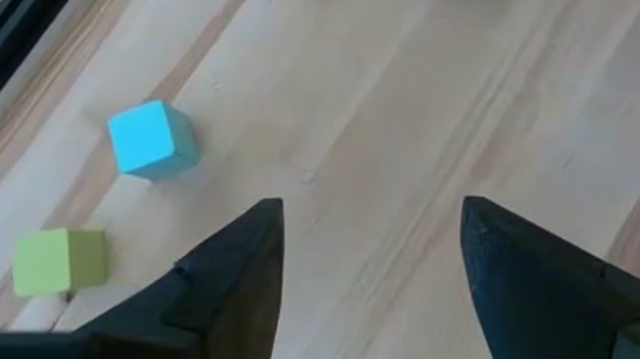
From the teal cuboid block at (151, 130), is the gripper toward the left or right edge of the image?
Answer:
right
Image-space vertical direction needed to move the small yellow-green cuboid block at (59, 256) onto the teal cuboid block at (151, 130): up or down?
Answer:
up
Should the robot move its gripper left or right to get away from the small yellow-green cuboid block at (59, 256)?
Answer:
right
